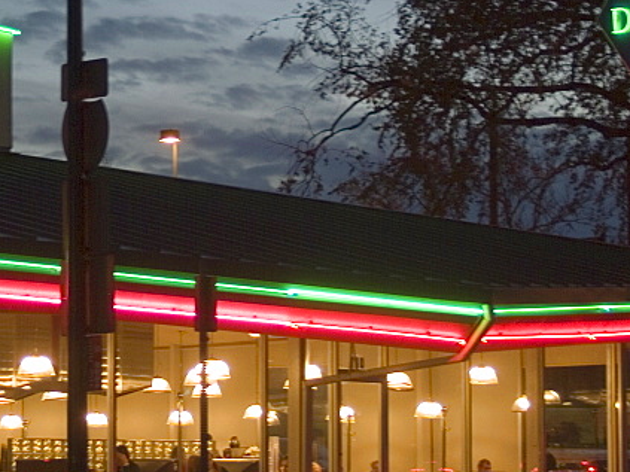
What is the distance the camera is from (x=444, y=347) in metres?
22.6

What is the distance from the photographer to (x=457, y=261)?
24443mm

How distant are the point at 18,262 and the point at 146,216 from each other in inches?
166

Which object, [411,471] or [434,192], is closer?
[411,471]

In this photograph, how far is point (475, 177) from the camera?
35.0m

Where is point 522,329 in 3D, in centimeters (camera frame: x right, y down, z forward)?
(239, 109, 2282)

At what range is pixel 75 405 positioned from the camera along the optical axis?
14831 mm

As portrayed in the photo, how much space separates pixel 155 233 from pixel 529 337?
4.76 metres

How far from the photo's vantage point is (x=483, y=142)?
35.1 meters

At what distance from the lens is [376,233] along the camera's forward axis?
84.9 feet

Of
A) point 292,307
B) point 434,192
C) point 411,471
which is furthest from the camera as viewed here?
point 434,192

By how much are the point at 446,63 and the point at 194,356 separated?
1240cm

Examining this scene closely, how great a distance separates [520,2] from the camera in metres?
34.5

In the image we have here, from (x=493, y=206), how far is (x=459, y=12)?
3.49 m

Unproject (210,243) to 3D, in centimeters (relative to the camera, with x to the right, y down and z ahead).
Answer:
(-113, 8, 2137)

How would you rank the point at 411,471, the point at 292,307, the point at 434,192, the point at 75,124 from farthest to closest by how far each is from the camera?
the point at 434,192 > the point at 411,471 > the point at 292,307 > the point at 75,124

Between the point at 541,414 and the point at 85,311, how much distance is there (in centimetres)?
1205

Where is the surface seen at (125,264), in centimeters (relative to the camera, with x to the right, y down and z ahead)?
(-181, 27, 1881)

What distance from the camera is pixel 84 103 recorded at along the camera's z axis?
600 inches

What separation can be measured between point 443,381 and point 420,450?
3.26ft

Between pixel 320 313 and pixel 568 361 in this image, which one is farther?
pixel 568 361

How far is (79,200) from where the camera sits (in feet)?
49.6

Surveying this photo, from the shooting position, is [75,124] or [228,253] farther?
[228,253]
